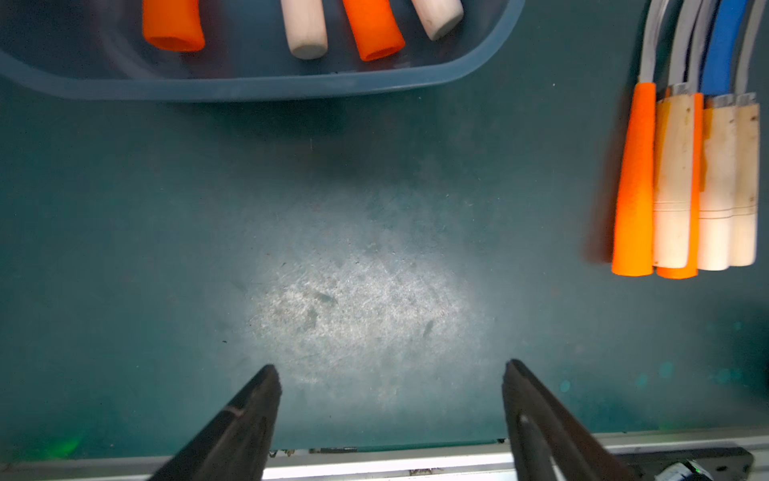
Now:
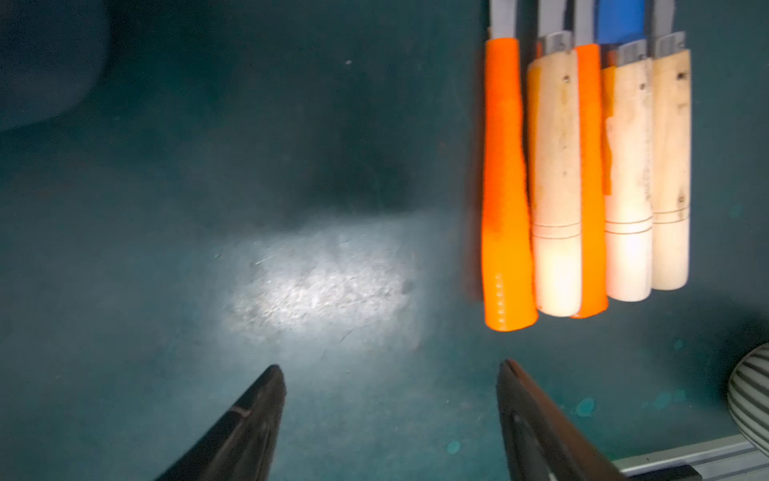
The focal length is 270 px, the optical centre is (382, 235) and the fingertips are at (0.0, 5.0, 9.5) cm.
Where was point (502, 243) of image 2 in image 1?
[634, 211]
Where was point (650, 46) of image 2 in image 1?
[734, 98]
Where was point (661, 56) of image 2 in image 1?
[741, 105]
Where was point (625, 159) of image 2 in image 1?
[716, 167]
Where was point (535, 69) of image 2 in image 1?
[665, 103]
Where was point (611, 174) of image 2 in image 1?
[706, 177]
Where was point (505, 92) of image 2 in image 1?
[646, 114]
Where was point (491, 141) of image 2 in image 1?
[632, 144]
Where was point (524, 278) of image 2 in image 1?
[646, 239]
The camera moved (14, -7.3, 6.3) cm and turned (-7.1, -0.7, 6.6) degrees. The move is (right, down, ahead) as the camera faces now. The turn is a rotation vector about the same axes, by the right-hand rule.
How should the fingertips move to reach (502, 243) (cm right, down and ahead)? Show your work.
In image 1: (634, 211)
Lens distortion: small
With the camera's turn undone = (634, 211) rotated by (7.1, 0.7, -6.6) degrees = (640, 146)
Parallax in x = 640 − 502 = 138 px
Pixels from centre = 640 − 382 = 258 px
Depth = (focal length × move right − pixels from centre × move ahead) ÷ parallax = (270 × 14 − 258 × 6.3) ÷ 138 = (3780 − 1625.4) ÷ 138 = 2154.6 ÷ 138 = 15.6 cm
Right of the camera = (x − centre x) × depth ÷ focal length = (502 − 382) × 15.6 ÷ 270 = 6.9 cm
Down from the camera = (y − centre y) × depth ÷ focal length = (243 − 235) × 15.6 ÷ 270 = 0.5 cm
From the fingertips = (right, down, depth) − fingertips = (6.9, 0.5, 15.6) − (0.0, 5.0, 9.5) = (6.9, -4.5, 6.1) cm
Is that point where the fingertips would close? no
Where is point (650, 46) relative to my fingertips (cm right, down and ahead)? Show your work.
In image 1: (734, 98)
Lens distortion: small
With the camera's turn undone = (734, 98) rotated by (7.1, 0.7, -6.6) degrees = (752, 4)
Parallax in x = 752 − 650 = 102 px
Pixels from centre = 752 − 382 = 370 px
Depth = (focal length × move right − pixels from centre × move ahead) ÷ parallax = (270 × 14 − 370 × 6.3) ÷ 102 = (3780 − 2331) ÷ 102 = 1449 ÷ 102 = 14.2 cm
Right of the camera ≈ 14.2 cm
Down from the camera ≈ -9.4 cm
From the fingertips = (right, down, depth) − fingertips = (14.2, -9.4, 14.2) − (0.0, 5.0, 9.5) = (14.2, -14.4, 4.7) cm
Is that point where the fingertips would close? no
